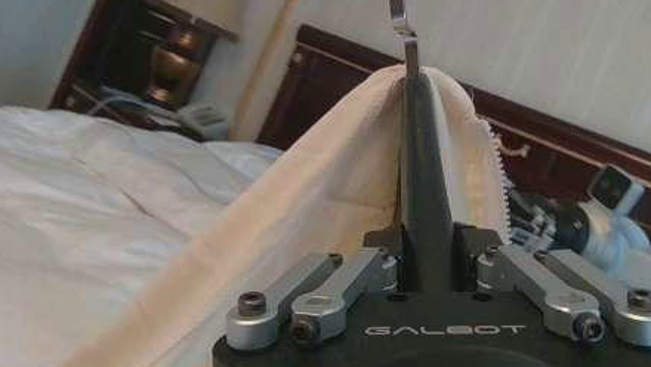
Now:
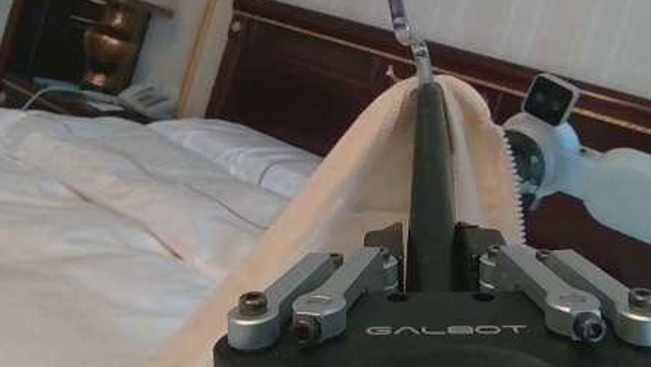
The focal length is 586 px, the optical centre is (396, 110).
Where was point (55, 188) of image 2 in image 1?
[116, 197]
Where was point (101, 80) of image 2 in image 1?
[162, 95]
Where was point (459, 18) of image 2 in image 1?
[519, 72]
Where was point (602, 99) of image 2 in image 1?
out of view
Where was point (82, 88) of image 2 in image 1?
[144, 100]
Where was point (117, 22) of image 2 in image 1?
[185, 42]
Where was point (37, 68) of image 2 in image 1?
[105, 77]
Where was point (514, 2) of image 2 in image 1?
[576, 62]
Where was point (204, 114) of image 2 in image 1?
[256, 139]
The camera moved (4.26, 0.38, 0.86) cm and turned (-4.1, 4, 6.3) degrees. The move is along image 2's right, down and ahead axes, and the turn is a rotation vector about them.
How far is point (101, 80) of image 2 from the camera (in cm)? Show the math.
In image 1: (162, 95)
Lens distortion: small
Corrected for the turn = (162, 95) rotated by (4.1, -4, -6.3) degrees = (110, 81)
Parallax in x = 110 - 101 = 9 px, too small to triangulate
Depth: about 246.2 cm
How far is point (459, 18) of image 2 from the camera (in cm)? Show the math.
In image 1: (519, 72)
Lens distortion: small
Corrected for the turn = (519, 72) rotated by (4.1, -4, -6.3) degrees = (471, 19)
Parallax in x = 471 - 459 = 12 px
Pixels from centre = 471 - 396 = 75 px
Depth = (focal length * move right - pixels from centre * move ahead) / parallax = (586 * 4.26 - 75 * 0.86) / 12 = (2496.36 - 64.5) / 12 = 2431.86 / 12 = 202.7 cm
